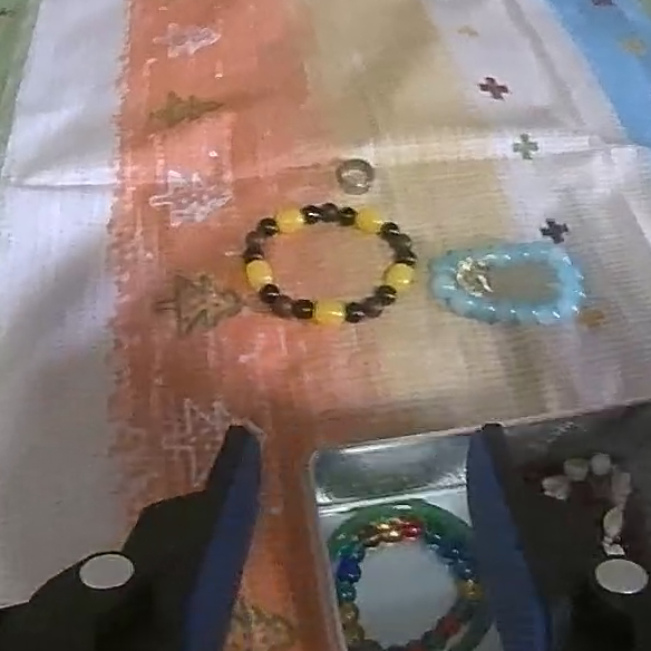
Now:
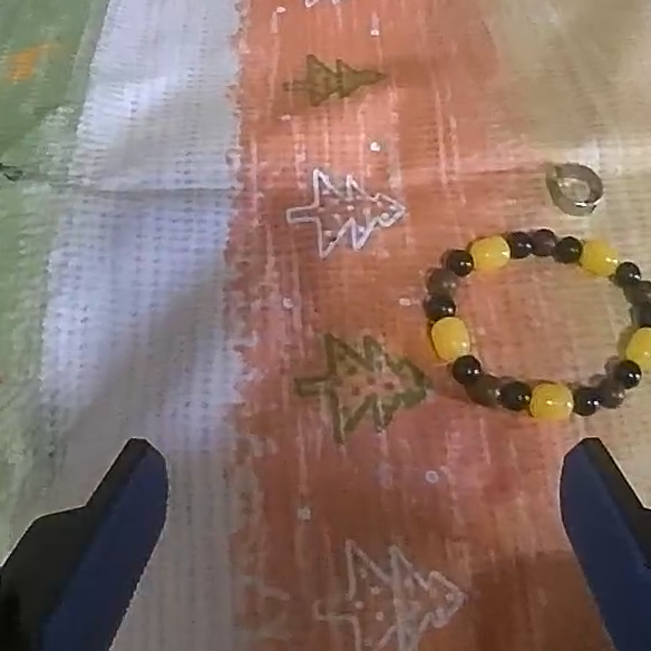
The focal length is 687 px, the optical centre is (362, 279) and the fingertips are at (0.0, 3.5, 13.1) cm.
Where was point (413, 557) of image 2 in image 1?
[230, 409]
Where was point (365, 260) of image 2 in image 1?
[203, 228]
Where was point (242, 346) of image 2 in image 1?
[118, 281]
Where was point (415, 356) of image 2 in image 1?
[235, 286]
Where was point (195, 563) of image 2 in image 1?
[83, 414]
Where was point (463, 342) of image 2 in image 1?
[267, 276]
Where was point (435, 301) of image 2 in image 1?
[249, 251]
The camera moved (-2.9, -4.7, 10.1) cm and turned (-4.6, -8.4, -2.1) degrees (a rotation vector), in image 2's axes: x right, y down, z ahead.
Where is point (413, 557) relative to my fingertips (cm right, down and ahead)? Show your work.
Same point in image 1: (230, 409)
Lens distortion: noticeable, but triangulation still works here
With the camera's turn undone = (230, 409) rotated by (4.6, 8.4, 2.1) degrees = (330, 348)
Parallax in y = 348 - 557 = -209 px
Pixels from centre = 348 - 279 = 69 px
Depth = (focal length * move down - pixels from centre * move ahead) / parallax = (687 * (-4.7) - 69 * 10.1) / (-209) = (-3228.9 - 696.9) / (-209) = -3925.8 / (-209) = 18.8 cm
Right of the camera: about 1.5 cm
Down from the camera: about 8.1 cm
From the fingertips = (right, down, depth) - fingertips = (1.5, 8.1, 18.8) - (0.0, 3.5, 13.1) = (1.5, 4.6, 5.7) cm
Would the fingertips close on that exact spot? no
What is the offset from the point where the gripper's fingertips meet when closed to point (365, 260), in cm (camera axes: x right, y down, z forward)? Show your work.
Same point in image 1: (203, 228)
Lens distortion: small
With the camera's turn undone = (203, 228) rotated by (4.6, 8.4, 2.1) degrees = (308, 170)
Parallax in y = 170 - 260 = -90 px
Pixels from centre = 170 - 279 = -109 px
Depth = (focal length * move down - pixels from centre * move ahead) / parallax = (687 * (-4.7) - (-109) * 10.1) / (-90) = (-3228.9 - (-1100.9)) / (-90) = -2128 / (-90) = 23.6 cm
Right of the camera = (x - centre x) * depth / focal length = (365 - 362) * 23.6 / 687 = 0.1 cm
Down from the camera = (y - centre y) * depth / focal length = (260 - 279) * 23.6 / 687 = -0.7 cm
From the fingertips = (right, down, depth) - fingertips = (0.1, -0.7, 23.6) - (0.0, 3.5, 13.1) = (0.1, -4.2, 10.5) cm
Would the fingertips close on that exact spot? no
